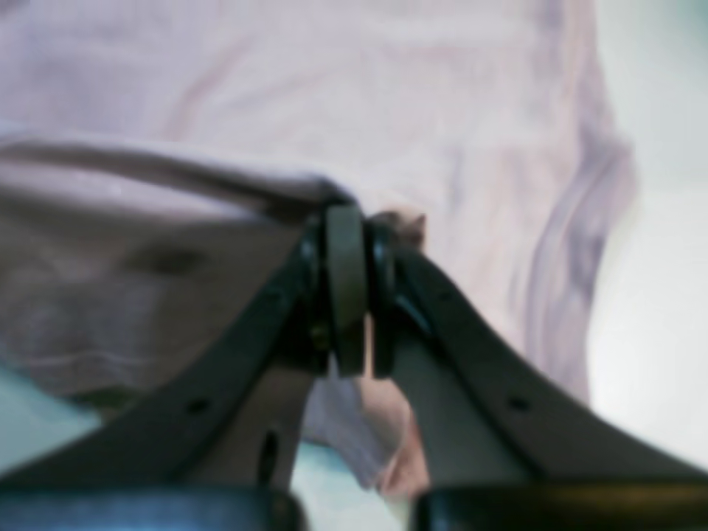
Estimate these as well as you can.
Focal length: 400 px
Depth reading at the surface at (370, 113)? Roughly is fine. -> 215 millimetres or so.
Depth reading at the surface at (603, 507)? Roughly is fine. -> 41 millimetres or so.
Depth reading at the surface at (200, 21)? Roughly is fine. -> 219 millimetres or so.
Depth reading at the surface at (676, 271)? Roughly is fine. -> 210 millimetres or so.
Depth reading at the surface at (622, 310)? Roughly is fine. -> 203 millimetres or so.
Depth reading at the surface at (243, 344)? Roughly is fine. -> 72 millimetres or so.
